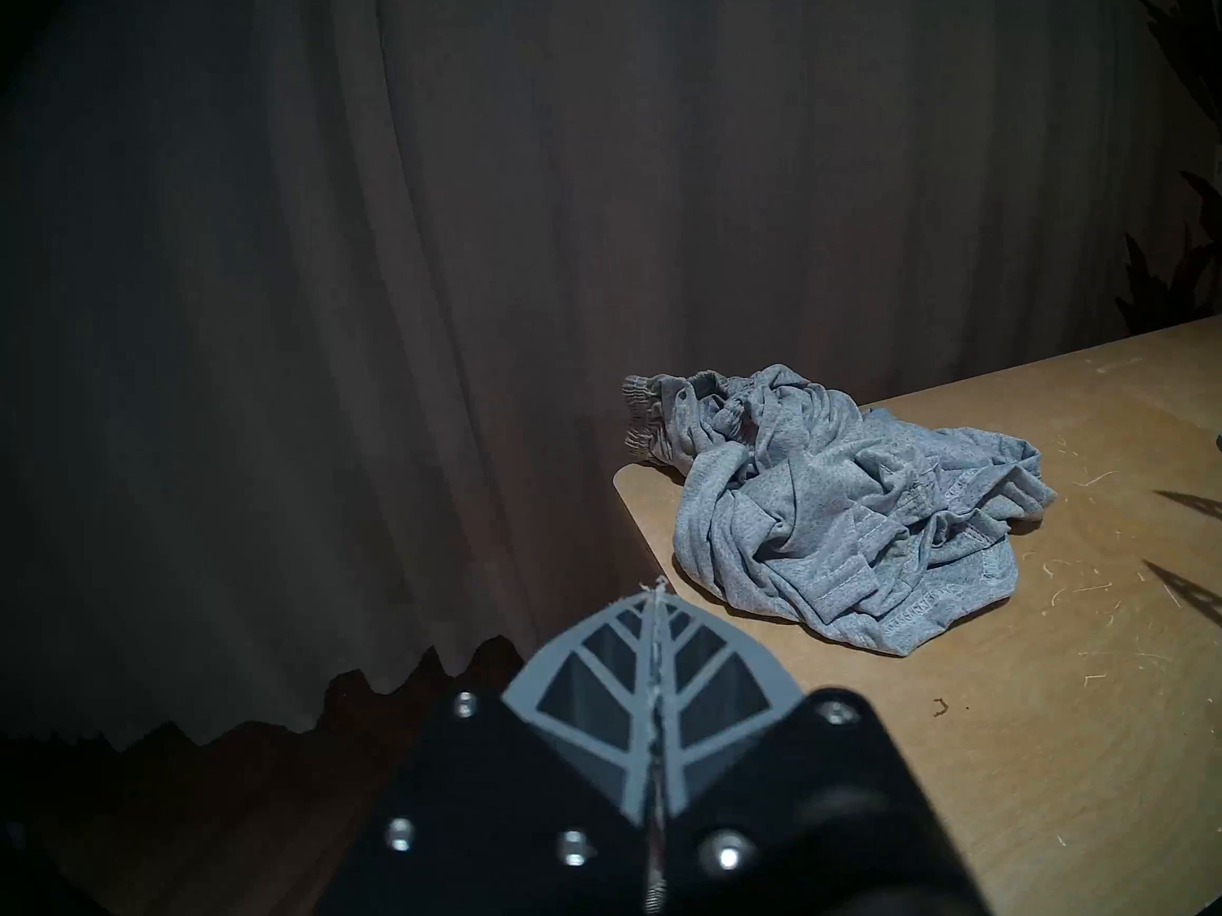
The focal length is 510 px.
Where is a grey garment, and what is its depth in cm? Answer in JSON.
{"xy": [831, 516], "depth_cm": 22.7}
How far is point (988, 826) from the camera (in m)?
0.143
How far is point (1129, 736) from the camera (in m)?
0.158
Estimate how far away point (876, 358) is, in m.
1.084
